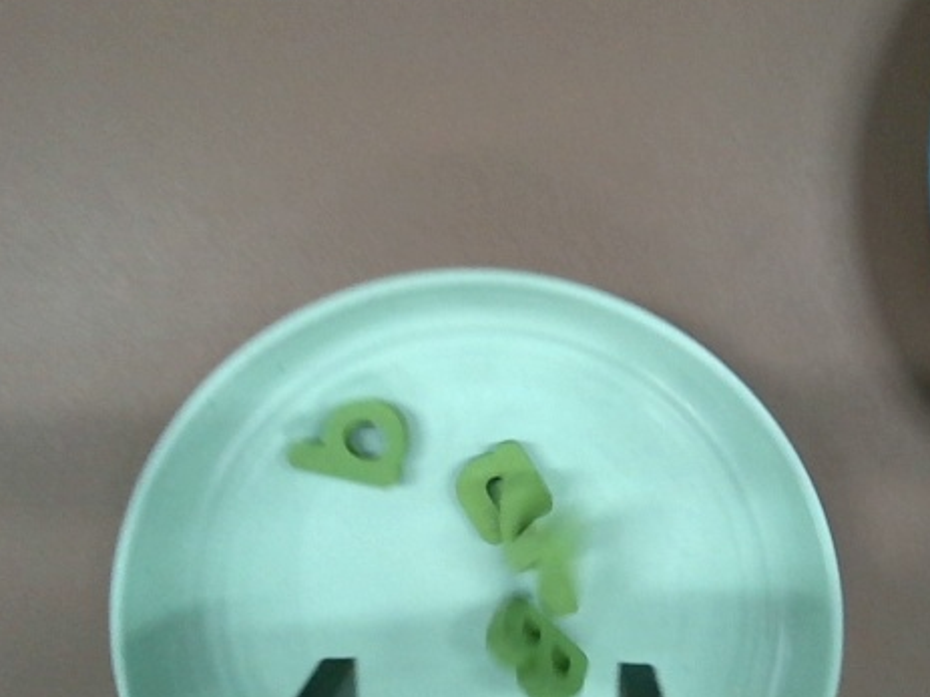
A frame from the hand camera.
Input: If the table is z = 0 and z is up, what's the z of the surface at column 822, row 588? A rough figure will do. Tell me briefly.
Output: Its height is 1 in.
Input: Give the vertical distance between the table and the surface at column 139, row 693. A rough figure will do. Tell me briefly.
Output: Its height is 1 in.
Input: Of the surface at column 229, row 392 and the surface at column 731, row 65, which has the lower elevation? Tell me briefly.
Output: The surface at column 731, row 65 is lower.
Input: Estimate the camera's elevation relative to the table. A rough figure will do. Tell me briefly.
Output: The camera is at 9 in.
